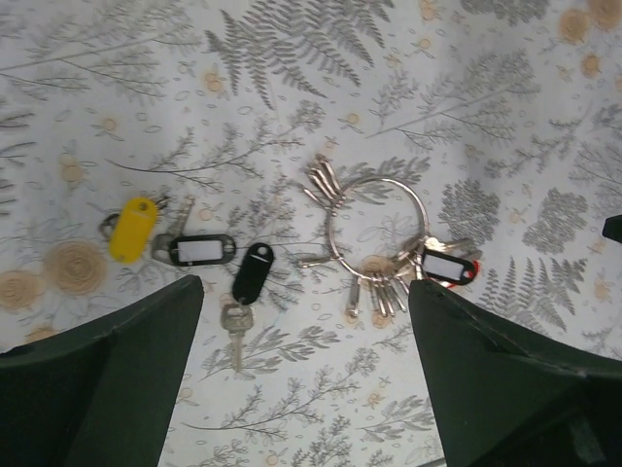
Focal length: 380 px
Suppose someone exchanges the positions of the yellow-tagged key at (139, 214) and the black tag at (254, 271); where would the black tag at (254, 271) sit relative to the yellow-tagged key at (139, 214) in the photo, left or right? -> left
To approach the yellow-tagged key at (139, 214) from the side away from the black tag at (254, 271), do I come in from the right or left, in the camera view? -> left
